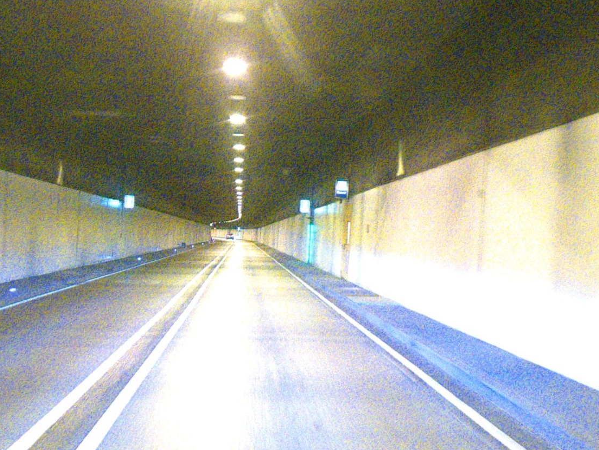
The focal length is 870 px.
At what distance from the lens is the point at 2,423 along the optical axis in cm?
700

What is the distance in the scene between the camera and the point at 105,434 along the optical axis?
659cm

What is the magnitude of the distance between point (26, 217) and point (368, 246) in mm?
9533

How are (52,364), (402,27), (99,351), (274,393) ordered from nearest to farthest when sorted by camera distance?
(274,393) → (52,364) → (99,351) → (402,27)

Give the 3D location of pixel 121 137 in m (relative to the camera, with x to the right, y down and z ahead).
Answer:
(-6.65, -3.13, 32.40)

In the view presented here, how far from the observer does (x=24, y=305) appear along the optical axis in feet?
60.0

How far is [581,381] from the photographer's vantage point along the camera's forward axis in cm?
879

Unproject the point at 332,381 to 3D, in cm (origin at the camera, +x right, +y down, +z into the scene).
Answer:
(35, 158, 927)

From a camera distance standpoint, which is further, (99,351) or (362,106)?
(362,106)

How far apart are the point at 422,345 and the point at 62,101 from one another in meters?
15.0

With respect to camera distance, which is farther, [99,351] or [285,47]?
[285,47]

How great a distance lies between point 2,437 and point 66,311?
35.8 ft

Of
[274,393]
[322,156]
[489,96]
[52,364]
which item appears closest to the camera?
[274,393]

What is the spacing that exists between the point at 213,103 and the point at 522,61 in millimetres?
13472

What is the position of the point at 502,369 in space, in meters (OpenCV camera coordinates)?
(2.18, 1.47, 9.45)

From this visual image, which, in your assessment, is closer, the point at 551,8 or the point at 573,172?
the point at 573,172

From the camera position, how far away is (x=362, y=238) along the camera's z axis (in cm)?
2571

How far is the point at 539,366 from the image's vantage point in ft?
32.2

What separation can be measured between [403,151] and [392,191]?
1450 mm

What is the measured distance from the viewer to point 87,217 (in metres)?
33.3

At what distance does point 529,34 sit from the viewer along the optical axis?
36.1 ft

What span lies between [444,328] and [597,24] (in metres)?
5.91

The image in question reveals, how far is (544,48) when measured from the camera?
10570mm
